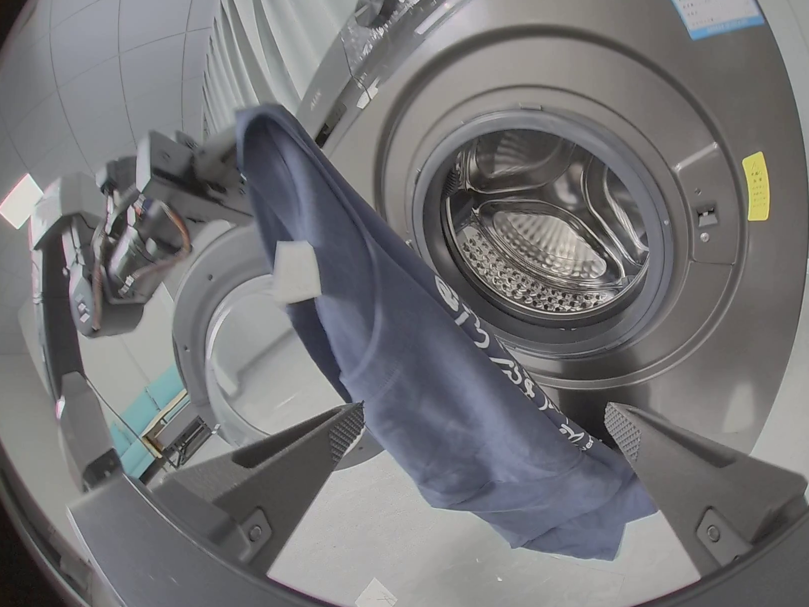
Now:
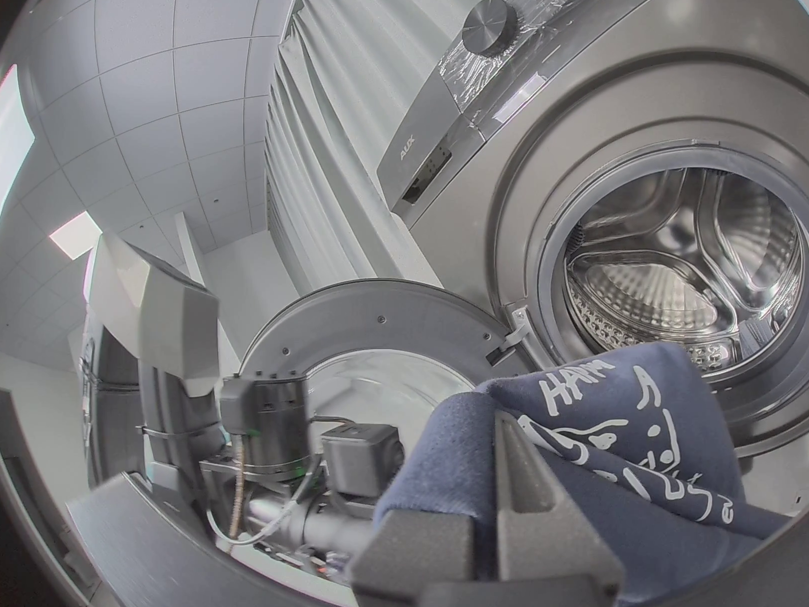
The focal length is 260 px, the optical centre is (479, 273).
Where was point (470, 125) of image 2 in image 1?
[359, 85]
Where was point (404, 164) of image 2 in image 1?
[314, 114]
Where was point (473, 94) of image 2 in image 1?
[361, 59]
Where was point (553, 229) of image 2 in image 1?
[419, 174]
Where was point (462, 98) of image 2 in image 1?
[354, 62]
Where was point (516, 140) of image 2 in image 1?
[392, 99]
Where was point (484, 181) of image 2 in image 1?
[371, 132]
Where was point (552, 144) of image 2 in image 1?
[420, 104]
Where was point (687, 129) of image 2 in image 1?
[521, 94]
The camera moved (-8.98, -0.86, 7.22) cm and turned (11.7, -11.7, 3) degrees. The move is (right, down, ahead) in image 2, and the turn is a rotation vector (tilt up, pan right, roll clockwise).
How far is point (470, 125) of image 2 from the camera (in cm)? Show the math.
In image 1: (359, 85)
Lens distortion: too large to triangulate
Depth by eye: about 26.2 cm
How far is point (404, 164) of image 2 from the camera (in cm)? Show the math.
In image 1: (314, 114)
Lens distortion: too large to triangulate
Depth by eye: about 35.2 cm
